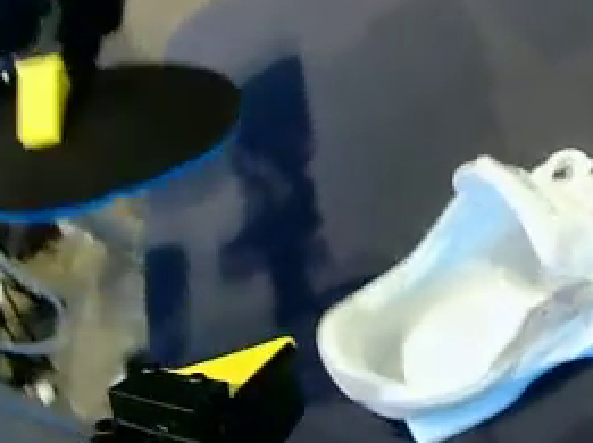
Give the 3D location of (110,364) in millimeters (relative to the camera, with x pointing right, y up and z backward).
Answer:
(-788, -562, -1776)

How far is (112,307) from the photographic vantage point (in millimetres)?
1916

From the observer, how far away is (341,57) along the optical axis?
1.809 ft

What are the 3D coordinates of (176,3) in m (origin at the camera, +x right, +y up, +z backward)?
(-0.598, 0.913, -1.937)

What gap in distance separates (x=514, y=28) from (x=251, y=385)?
1.528 feet

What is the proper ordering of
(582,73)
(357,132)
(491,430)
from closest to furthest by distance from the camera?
(491,430)
(582,73)
(357,132)

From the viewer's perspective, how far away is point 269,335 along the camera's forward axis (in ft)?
1.367

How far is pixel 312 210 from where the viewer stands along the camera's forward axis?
45.5cm

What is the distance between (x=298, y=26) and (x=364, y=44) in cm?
14.9

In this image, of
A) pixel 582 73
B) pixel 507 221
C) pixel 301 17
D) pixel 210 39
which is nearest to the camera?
pixel 507 221

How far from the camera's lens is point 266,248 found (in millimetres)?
465

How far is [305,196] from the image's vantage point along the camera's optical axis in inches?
18.43

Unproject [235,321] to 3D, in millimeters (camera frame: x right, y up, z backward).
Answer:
(-62, -93, -446)

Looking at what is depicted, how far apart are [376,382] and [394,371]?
63mm

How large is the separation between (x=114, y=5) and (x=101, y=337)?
1.876 m

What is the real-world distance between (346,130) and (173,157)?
1.012 ft

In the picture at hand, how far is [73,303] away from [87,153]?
2.224 metres

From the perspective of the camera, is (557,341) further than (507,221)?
No

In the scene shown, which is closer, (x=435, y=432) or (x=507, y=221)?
(x=507, y=221)

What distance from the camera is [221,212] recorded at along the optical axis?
52.9 centimetres

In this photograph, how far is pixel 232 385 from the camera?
0.293ft

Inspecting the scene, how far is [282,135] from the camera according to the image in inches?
21.05
